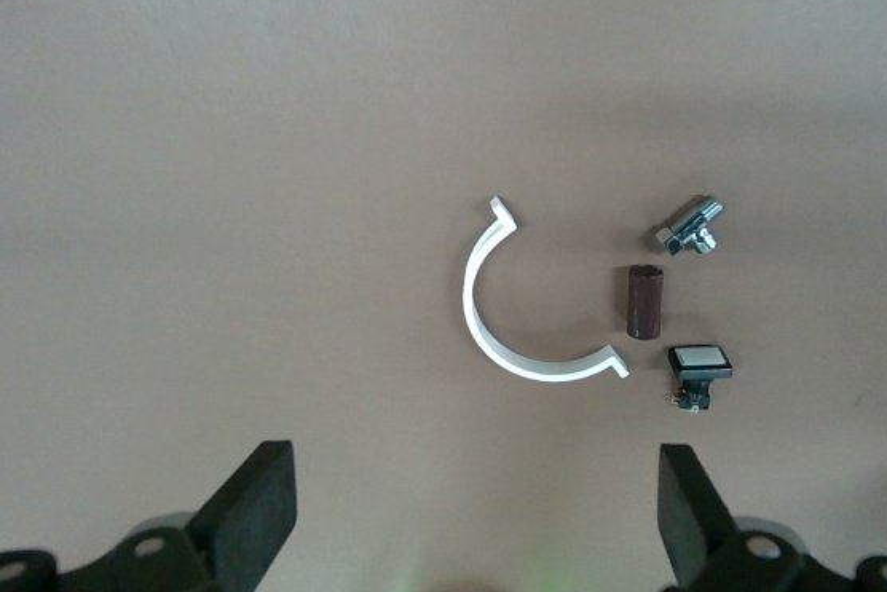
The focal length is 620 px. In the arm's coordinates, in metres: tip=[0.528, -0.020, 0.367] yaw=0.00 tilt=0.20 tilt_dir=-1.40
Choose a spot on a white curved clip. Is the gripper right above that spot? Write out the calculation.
White curved clip: at (603, 358)
Where the gripper would land: (487, 195)
Offset right in the picture ≈ 0.101 m
Offset up in the picture ≈ -0.150 m
Picture right, in the arm's axes = (cos(yaw), sin(yaw)) = (cos(0.00), sin(0.00)) = (1.000, 0.000)
Picture up, in the arm's axes = (-sin(yaw), cos(yaw)) = (0.000, 1.000)
Move = offset right * picture right + offset up * picture up = 0.101 * (1.000, 0.000) + (-0.150) * (0.000, 1.000) = (0.101, -0.150) m
Goal = tip + move = (0.528, -0.020) + (0.101, -0.150) = (0.629, -0.170) m
Length of the move = sqrt(0.101^2 + (-0.150)^2) = 0.181 m
Lined up (within 0.02 m)? 0.181 >= 0.02, so no
